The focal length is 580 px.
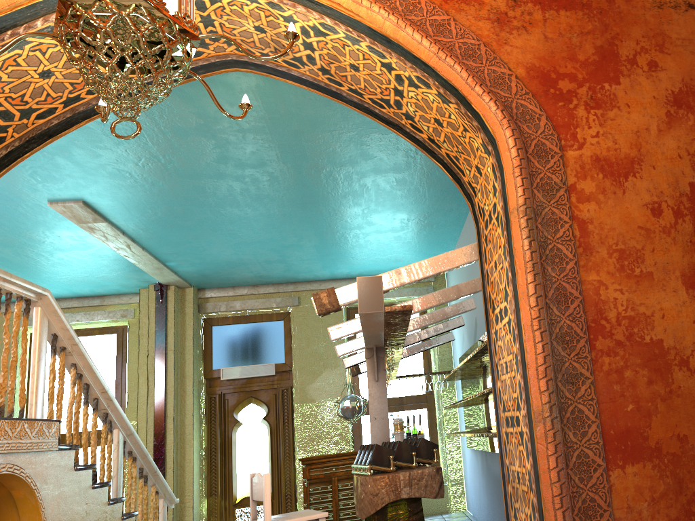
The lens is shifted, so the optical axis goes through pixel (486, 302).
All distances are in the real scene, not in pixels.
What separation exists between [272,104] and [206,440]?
718cm

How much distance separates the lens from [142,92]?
85.1 inches

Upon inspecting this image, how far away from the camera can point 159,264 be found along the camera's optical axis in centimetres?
868

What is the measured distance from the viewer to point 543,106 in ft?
11.6

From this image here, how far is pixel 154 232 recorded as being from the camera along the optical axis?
7.55 m

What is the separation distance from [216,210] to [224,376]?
13.7 feet

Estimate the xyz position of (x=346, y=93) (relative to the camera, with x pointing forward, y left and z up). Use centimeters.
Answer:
(436, 109, 157)

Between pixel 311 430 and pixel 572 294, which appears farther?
pixel 311 430

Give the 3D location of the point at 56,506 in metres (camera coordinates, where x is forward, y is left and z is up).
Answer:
(4.96, 3.66, -1.76)

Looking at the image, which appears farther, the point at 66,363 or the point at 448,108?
the point at 66,363

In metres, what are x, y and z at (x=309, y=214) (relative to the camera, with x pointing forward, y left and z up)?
(7.59, 2.35, 1.15)

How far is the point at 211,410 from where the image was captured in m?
10.2

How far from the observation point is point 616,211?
3459 millimetres

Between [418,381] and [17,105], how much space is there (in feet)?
25.9

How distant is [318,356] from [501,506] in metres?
4.89

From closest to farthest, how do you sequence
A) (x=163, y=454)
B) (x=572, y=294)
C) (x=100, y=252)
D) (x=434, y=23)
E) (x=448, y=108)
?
(x=572, y=294) → (x=434, y=23) → (x=448, y=108) → (x=100, y=252) → (x=163, y=454)

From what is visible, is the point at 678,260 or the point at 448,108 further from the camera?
the point at 448,108

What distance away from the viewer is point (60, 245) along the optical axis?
763 centimetres

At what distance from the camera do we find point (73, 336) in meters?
5.42

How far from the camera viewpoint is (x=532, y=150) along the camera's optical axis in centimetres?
344

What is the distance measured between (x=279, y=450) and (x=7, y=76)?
7935 mm

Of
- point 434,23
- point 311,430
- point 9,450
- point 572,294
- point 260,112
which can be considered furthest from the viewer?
point 311,430

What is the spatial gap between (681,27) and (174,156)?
4.78 metres
